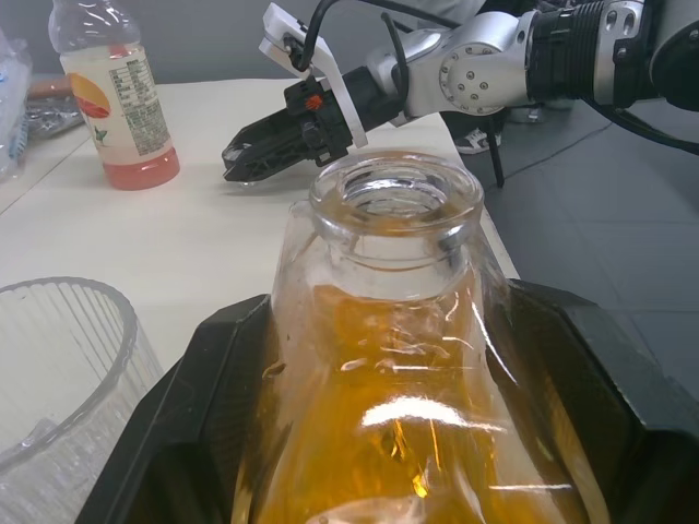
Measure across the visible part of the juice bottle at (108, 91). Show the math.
Real span ≈ 6.1 cm
Endpoints: (78, 104), (151, 74)
Apparent span = sqrt((151 - 78)^2 + (104 - 74)^2) = 79 px
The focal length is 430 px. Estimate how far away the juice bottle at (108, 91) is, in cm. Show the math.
Depth = focal length * real span / apparent span = 430 * 6.1 / 79 = 33.2 cm
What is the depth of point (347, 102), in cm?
31.5
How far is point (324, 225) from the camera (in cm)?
8.8
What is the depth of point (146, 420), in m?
0.062
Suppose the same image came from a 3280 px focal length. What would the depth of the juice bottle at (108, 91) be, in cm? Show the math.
Depth = focal length * real span / apparent span = 3280 * 6.1 / 79 = 253.3 cm
